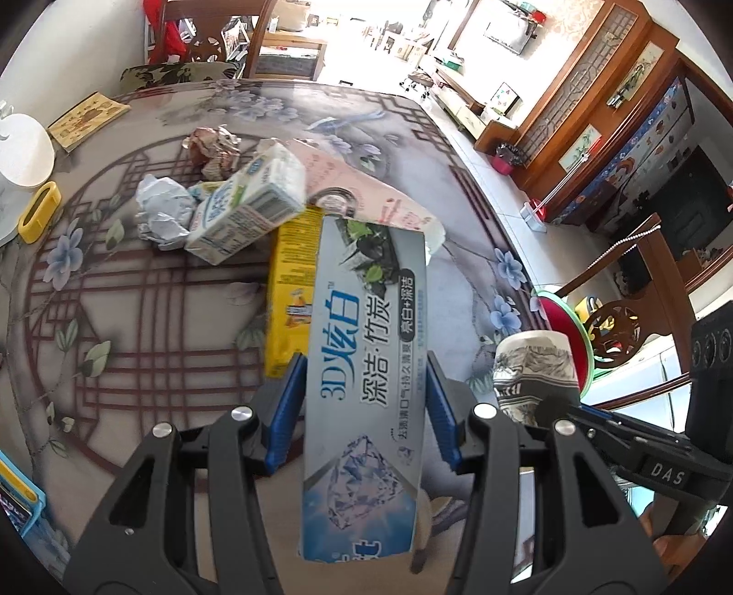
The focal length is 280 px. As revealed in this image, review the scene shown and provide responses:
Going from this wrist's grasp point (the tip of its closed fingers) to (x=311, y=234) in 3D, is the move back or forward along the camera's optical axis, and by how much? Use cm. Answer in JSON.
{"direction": "forward", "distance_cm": 7.8}

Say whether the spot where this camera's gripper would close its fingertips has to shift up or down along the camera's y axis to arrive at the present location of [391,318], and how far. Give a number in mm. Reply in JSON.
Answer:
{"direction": "up", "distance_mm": 23}

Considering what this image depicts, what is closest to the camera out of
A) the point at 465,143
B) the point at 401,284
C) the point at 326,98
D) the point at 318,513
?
the point at 318,513

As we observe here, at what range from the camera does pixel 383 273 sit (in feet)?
0.365

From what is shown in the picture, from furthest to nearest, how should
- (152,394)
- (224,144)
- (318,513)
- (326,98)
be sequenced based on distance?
(326,98)
(224,144)
(152,394)
(318,513)

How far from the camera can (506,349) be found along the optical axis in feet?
0.473

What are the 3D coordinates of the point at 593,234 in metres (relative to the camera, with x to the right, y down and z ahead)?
(2.673, -0.626, 2.447)

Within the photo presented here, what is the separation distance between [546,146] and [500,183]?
0.574 metres

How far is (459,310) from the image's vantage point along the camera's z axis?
0.293 metres

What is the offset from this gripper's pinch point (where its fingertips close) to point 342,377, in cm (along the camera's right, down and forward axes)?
(-0.7, -0.3, -3.6)

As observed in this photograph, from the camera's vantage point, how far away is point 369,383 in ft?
0.316

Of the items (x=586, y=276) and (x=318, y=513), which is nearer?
(x=318, y=513)

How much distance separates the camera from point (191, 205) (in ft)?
0.714

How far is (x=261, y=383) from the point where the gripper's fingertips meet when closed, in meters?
0.113

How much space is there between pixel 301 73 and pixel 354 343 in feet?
7.162

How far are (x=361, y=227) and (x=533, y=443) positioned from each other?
10.3 centimetres

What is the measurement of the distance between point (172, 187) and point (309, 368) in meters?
0.225

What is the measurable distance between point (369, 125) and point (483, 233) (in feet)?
0.885

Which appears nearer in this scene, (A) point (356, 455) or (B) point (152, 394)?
(A) point (356, 455)

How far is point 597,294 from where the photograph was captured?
1.859 m

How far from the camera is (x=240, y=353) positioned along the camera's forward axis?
0.206 metres

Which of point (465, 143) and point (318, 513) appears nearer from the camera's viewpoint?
point (318, 513)

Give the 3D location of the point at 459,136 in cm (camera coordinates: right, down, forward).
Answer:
(91.6, -146.6, 233.4)

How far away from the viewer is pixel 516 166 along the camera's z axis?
2163 millimetres

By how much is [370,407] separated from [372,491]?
0.034m

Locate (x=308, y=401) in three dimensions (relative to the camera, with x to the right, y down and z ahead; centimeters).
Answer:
(-1.9, 3.9, 9.0)

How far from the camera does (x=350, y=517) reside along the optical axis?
0.254 ft
